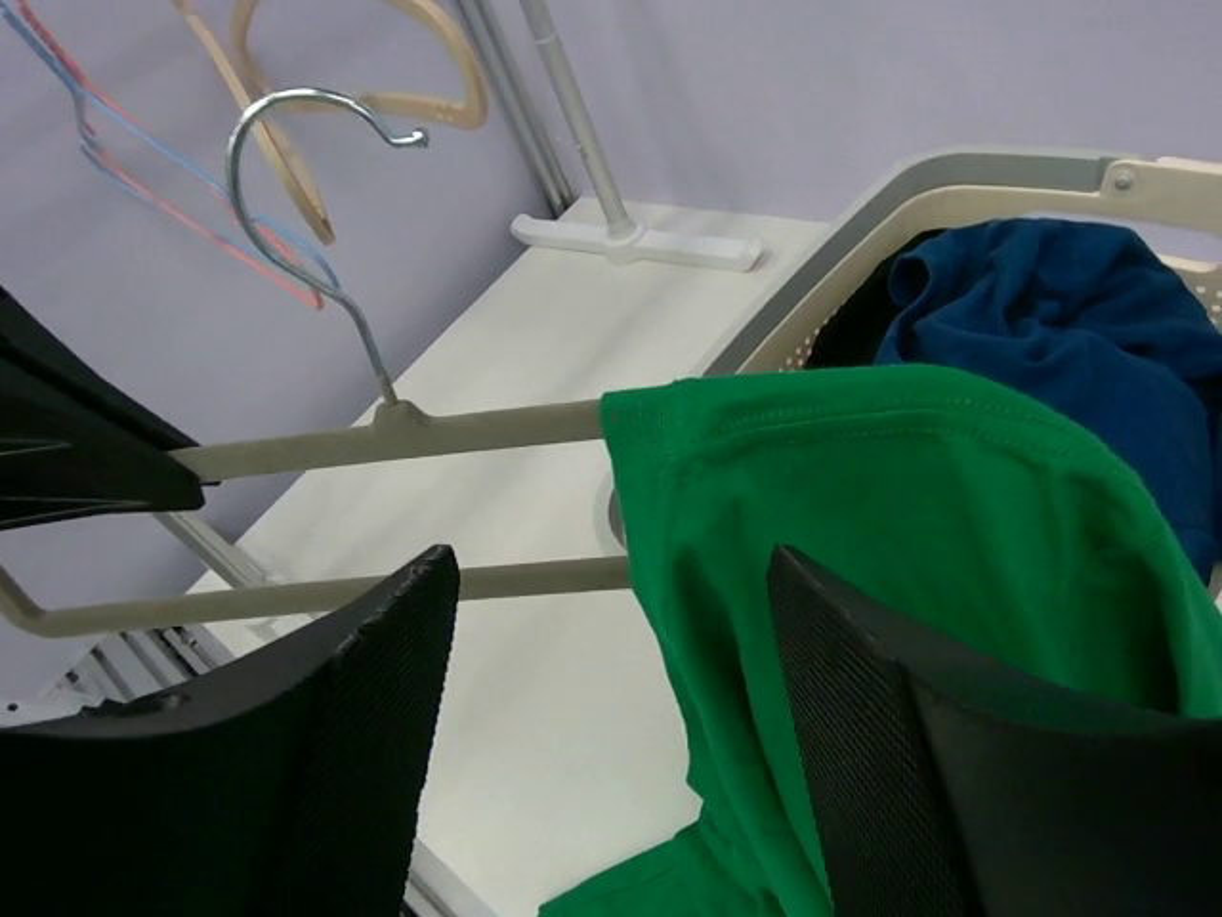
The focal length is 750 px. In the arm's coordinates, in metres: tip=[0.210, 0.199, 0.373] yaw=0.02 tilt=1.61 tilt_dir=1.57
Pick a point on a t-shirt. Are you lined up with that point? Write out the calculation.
T-shirt: at (944, 491)
Spot straight below the gripper: below the image
Gap right in the image ≈ 0.073 m
Gap up in the image ≈ 0.037 m
Image right, in the arm's axes = (cos(yaw), sin(yaw)) = (cos(0.02), sin(0.02)) = (1.000, 0.020)
Image up, in the arm's axes = (-sin(yaw), cos(yaw)) = (-0.020, 1.000)
Move = gap right * image right + gap up * image up = 0.073 * (1.000, 0.020) + 0.037 * (-0.020, 1.000) = (0.072, 0.038) m
Target = tip + move = (0.210, 0.199) + (0.072, 0.038) = (0.282, 0.237) m
Length of the move = sqrt(0.072^2 + 0.038^2) = 0.081 m
Lined up (within 0.02 m)? 0.081 >= 0.02, so no
